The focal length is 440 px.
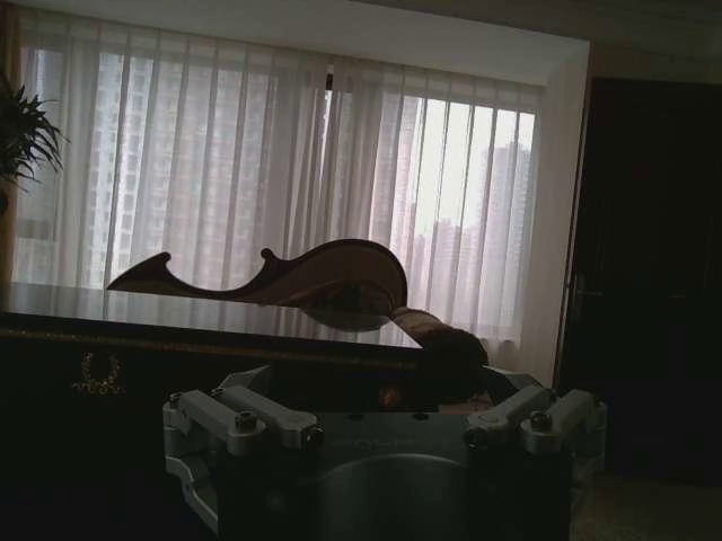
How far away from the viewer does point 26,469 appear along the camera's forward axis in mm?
776

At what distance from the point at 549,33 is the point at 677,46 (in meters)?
0.687

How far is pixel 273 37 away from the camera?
2.682 meters

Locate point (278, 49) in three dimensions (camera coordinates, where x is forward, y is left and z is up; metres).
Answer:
(2.949, 0.525, 1.517)

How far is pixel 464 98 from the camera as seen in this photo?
10.209 ft

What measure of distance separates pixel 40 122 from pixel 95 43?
956 mm

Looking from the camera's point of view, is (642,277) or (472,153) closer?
(642,277)

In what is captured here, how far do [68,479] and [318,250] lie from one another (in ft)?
5.771

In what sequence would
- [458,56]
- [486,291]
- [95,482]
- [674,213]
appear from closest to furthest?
[95,482] < [674,213] < [458,56] < [486,291]

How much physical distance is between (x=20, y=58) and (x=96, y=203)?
98.8cm

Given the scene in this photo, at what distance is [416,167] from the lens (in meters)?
3.098

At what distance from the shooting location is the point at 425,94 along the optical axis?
308.3cm

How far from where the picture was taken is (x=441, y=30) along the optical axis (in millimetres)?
2327

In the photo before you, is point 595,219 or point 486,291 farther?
point 486,291

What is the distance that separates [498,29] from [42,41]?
279.3 cm

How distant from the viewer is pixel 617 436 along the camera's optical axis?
2.235 m

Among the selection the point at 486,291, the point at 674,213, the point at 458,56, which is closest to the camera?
the point at 674,213

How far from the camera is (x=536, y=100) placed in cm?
316.5

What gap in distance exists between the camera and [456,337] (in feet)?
5.362

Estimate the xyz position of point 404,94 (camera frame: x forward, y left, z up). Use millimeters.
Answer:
(3067, -337, 1257)

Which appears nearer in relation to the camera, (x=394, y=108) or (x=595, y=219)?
(x=595, y=219)

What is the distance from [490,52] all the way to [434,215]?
1.078 meters

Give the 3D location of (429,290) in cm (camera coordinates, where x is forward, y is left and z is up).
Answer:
(314.0, -52.0, -11.6)
